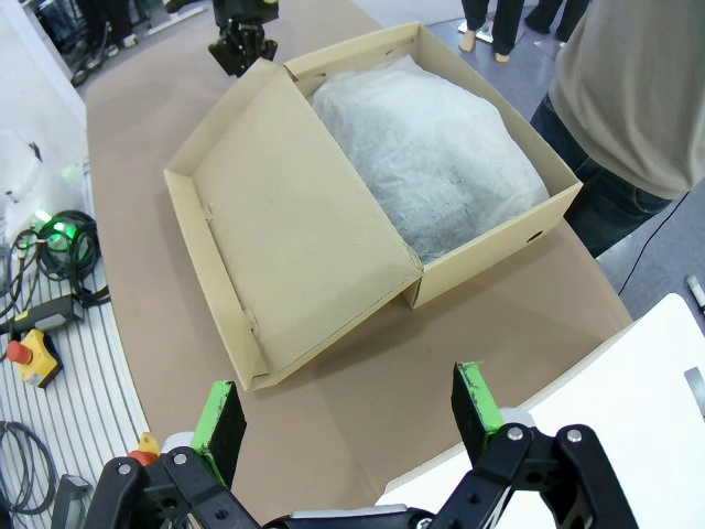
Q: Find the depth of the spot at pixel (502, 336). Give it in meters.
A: 0.434
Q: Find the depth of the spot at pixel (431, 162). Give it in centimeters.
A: 38.6
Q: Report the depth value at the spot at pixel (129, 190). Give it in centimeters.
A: 55.2
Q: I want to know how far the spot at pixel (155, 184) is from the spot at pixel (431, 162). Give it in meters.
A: 0.417
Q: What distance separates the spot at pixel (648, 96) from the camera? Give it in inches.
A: 15.4
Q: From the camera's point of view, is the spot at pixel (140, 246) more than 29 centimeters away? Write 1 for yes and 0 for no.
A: 1
